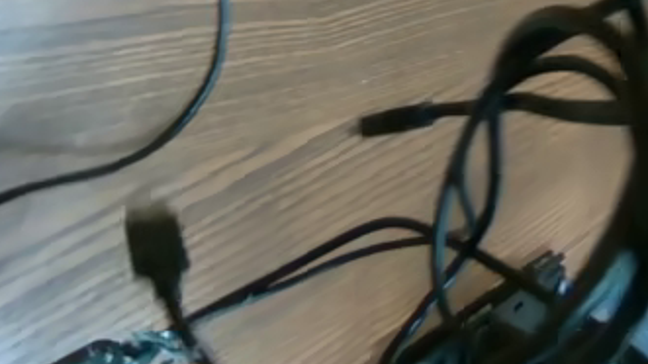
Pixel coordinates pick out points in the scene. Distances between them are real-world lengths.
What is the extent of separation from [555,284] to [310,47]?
14.32 inches

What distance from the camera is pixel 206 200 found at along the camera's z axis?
402mm

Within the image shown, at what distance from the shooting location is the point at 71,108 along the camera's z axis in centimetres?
34.9

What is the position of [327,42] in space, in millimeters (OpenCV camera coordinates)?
(4, -95, 435)

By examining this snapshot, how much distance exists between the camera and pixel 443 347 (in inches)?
20.42

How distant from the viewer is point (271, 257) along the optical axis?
1.437ft

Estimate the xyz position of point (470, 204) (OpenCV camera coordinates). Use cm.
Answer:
(13.0, 2.0, 55.2)

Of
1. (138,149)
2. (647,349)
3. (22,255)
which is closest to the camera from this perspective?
(22,255)

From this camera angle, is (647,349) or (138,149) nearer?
(138,149)

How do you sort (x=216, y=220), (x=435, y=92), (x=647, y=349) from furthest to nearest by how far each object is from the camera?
(x=647, y=349) → (x=435, y=92) → (x=216, y=220)

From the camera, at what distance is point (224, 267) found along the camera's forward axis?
0.418 m

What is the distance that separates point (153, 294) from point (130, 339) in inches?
1.06

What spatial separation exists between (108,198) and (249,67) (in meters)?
0.111

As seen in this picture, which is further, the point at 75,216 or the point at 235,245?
the point at 235,245

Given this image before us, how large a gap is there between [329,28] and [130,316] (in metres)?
0.217

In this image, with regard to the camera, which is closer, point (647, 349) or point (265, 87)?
point (265, 87)

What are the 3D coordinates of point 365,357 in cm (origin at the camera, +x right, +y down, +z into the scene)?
(3.4, 13.6, 50.6)

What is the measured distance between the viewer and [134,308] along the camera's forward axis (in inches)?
15.28

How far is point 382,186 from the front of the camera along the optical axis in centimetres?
48.8

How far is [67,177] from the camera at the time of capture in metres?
0.354

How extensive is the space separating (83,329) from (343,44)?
0.236 metres

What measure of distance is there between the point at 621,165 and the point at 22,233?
0.626 m

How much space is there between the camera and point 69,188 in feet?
1.166
